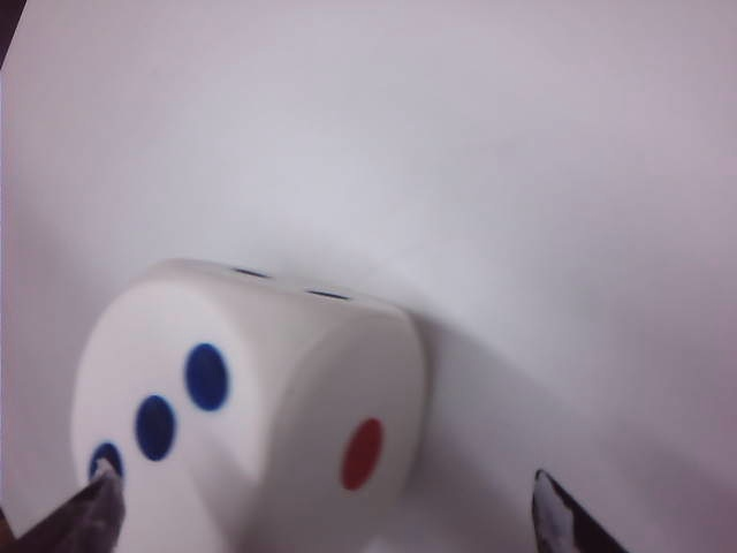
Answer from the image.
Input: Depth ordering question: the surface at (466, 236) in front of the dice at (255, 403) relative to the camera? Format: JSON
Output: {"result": false}
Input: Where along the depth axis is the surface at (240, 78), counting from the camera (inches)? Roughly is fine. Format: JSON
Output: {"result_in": 10}
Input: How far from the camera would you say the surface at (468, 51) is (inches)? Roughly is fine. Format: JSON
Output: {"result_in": 8}
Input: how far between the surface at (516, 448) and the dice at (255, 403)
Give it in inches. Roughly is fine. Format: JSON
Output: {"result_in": 4}
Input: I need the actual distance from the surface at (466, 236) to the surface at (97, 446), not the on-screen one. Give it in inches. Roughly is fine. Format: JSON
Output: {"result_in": 5}
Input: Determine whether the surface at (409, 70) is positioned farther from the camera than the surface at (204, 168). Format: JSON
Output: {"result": false}
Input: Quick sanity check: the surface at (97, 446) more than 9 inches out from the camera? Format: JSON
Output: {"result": false}
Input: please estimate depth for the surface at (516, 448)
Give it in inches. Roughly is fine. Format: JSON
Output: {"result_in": 7}
